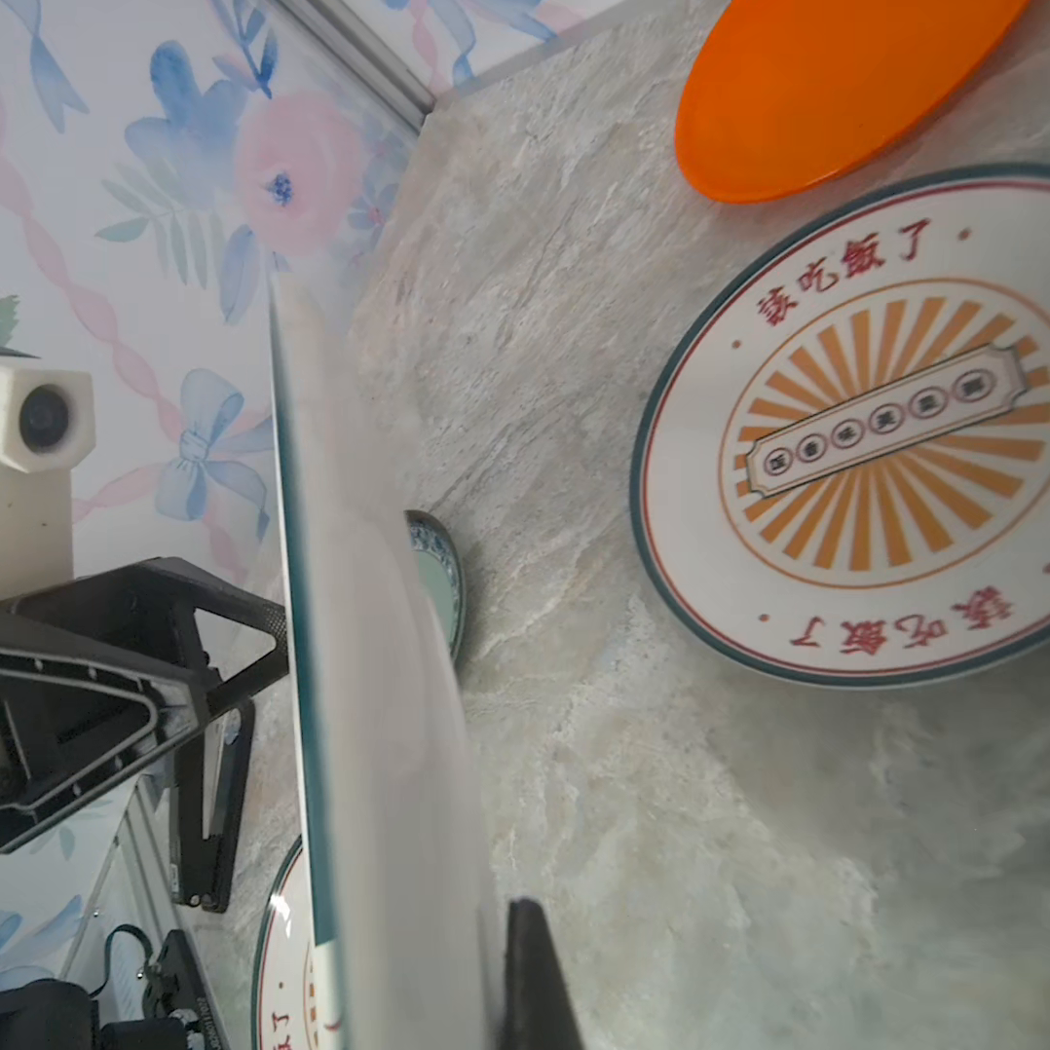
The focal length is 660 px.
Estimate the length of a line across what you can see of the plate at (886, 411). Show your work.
Real size ≈ 18.3 cm
Edges: (805, 681), (973, 168)
Size in pixels = √((973 − 805)² + (681 − 168)²) = 540 px
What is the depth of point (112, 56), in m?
0.56
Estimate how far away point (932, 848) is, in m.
0.20
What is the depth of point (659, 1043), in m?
0.25
